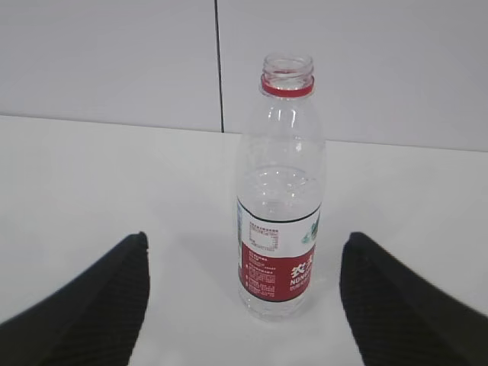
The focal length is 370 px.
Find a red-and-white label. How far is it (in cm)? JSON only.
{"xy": [277, 249], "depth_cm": 26.5}
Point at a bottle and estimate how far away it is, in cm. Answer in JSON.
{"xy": [282, 148], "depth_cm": 23.1}
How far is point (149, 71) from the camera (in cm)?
54.4
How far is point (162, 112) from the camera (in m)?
0.584
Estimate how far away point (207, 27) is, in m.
0.487
